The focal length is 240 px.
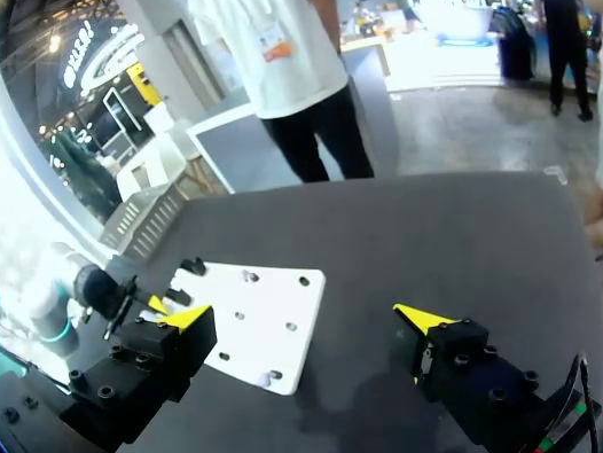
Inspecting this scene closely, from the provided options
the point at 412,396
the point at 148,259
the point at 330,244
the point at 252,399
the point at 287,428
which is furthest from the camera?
the point at 148,259

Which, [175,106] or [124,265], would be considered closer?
[124,265]

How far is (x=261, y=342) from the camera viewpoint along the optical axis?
27.0 cm

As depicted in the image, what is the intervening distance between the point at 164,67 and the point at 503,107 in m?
3.639

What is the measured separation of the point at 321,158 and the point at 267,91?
0.412 meters

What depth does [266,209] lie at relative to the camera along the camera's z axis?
45.1 cm

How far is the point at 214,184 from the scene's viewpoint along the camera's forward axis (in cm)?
235.2

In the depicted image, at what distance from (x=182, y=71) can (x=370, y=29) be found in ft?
7.766

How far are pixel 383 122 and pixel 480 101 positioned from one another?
130.3cm

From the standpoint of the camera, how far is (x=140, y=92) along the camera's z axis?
3.689m

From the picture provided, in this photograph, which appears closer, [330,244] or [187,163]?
[330,244]

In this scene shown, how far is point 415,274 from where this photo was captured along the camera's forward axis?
9.90 inches

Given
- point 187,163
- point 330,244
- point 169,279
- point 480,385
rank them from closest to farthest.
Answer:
point 480,385, point 330,244, point 169,279, point 187,163

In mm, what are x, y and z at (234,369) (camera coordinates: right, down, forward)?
(-85, 178, 257)

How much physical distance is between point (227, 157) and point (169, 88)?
175.5 centimetres

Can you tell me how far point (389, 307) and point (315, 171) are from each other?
84.8 centimetres

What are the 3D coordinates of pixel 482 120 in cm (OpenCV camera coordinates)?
(141.5, -84.0, 139.1)

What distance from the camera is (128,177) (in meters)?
1.490

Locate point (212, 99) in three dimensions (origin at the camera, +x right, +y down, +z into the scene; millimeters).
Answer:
(-1191, -1672, 2743)

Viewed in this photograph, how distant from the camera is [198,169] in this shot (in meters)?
2.235

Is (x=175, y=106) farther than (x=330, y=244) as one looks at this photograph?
Yes

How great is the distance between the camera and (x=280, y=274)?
1.080 ft

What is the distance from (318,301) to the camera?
28.1 centimetres
